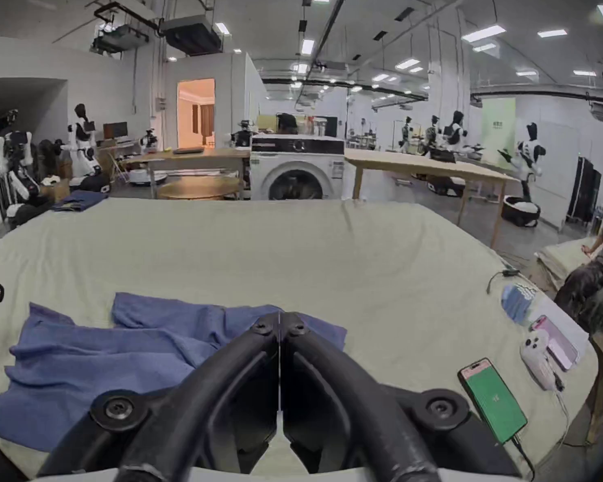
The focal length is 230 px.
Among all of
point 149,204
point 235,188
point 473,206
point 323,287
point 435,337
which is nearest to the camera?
point 435,337

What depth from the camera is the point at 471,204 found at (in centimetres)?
323.7

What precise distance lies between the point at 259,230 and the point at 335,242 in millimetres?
245

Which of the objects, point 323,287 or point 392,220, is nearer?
point 323,287

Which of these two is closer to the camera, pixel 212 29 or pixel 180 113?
pixel 212 29

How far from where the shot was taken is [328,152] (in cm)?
132.7

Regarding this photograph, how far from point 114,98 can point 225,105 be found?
2975 millimetres

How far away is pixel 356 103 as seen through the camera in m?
6.547

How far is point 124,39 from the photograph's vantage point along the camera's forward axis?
2.692m

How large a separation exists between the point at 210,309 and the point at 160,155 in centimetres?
155.1

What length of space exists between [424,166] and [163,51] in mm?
6808

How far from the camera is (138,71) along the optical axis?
12.193 ft

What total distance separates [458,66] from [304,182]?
659.9cm

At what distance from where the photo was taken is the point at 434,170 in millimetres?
1388

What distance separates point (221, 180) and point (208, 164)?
1.777 ft

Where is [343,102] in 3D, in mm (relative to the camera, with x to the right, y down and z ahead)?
(1493, -4493, 6600)

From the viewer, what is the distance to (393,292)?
48.8 centimetres

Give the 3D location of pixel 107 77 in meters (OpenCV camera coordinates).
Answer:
(-4.466, -3.706, 3.067)

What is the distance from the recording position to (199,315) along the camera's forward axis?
356 millimetres

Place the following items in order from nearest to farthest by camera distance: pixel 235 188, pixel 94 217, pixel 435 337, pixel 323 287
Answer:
pixel 435 337 → pixel 323 287 → pixel 94 217 → pixel 235 188

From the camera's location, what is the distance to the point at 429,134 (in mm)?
4385

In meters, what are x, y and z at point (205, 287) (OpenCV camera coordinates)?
(-0.203, 0.103, 0.461)

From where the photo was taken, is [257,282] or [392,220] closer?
[257,282]
